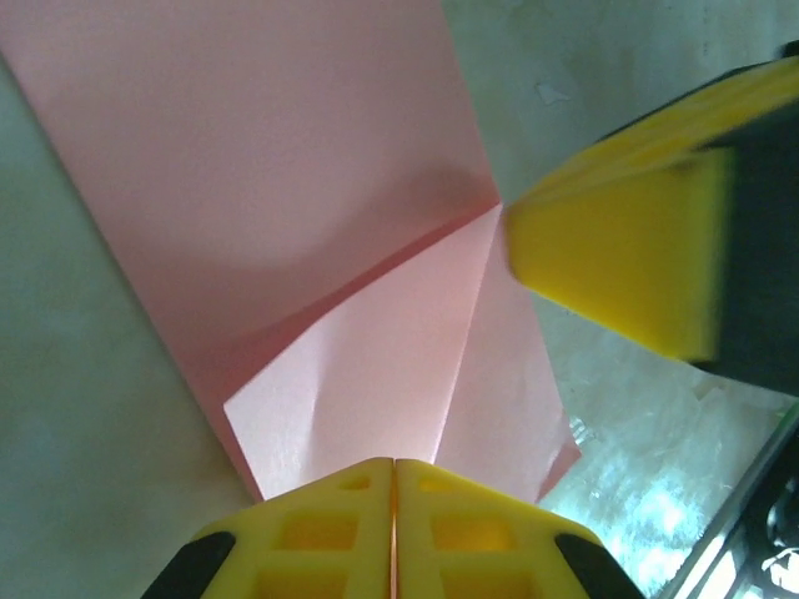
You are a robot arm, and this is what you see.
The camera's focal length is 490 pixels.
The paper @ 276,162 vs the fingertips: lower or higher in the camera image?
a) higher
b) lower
a
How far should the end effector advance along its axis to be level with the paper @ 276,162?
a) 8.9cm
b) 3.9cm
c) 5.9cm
b
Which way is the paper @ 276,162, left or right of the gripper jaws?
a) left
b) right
a
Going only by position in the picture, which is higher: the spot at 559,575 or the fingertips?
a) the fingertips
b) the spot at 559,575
a
